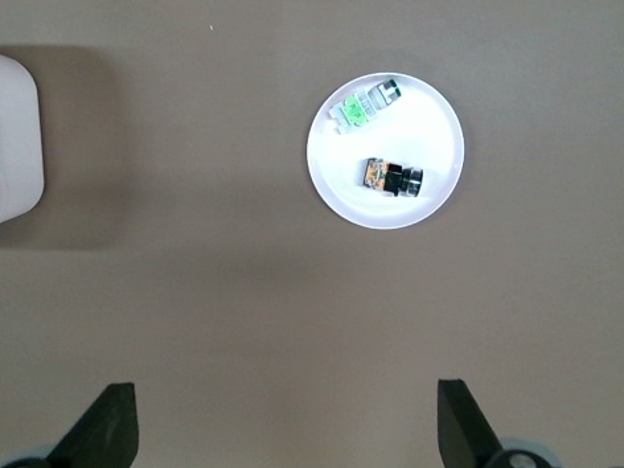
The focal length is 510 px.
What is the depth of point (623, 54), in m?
0.585
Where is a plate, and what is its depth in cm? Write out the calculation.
Position in the image: (415, 132)
Endpoints: (307, 151), (463, 151)
Apparent span = 463 - 307 = 156 px
True span ≈ 18.5 cm
Depth = focal length * true span / apparent span = 510 * 18.5 / 156 = 60.5 cm
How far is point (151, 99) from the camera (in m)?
0.628
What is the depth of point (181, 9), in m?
0.609
